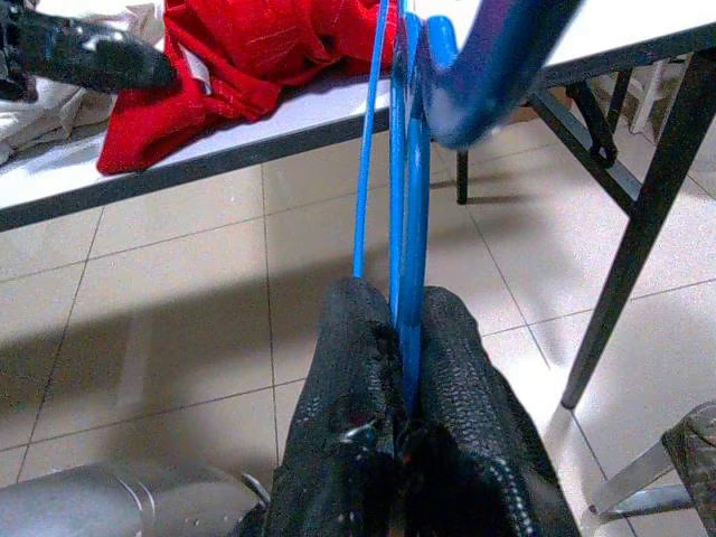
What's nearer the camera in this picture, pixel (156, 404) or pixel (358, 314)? pixel (358, 314)
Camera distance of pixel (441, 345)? 70 millimeters
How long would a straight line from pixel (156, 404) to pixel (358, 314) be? 1075 millimeters
